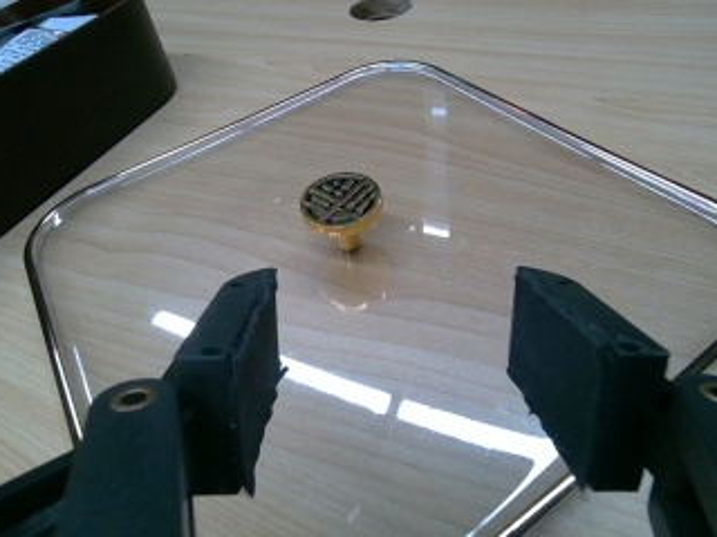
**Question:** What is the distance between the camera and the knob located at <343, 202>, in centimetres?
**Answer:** 19.2 cm.

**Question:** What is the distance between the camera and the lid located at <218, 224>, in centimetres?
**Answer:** 23.6 cm.

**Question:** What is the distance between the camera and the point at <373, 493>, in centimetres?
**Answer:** 14.8 cm.

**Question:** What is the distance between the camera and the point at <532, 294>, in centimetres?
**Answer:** 9.3 cm.

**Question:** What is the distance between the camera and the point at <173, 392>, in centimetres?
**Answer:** 6.7 cm.

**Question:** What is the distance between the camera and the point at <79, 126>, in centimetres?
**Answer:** 27.1 cm.

